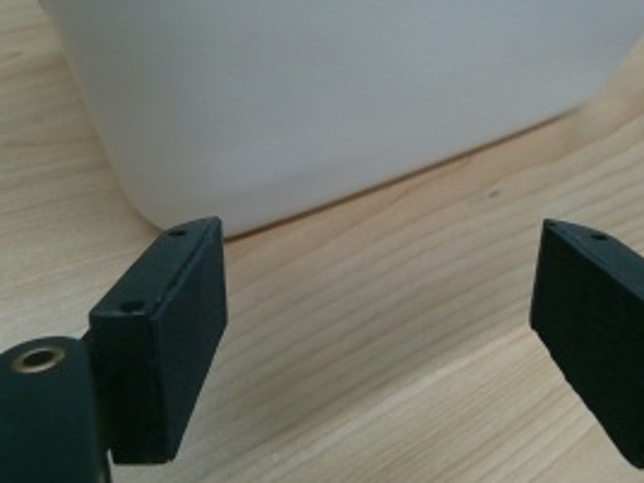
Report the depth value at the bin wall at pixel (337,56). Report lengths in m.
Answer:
0.148 metres
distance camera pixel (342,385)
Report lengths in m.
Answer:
0.183 metres
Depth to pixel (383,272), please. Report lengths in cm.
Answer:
20.9 centimetres
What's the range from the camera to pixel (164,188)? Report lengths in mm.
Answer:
171 millimetres
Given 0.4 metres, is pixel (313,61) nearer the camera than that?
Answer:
Yes
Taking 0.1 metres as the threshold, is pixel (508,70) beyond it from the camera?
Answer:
Yes
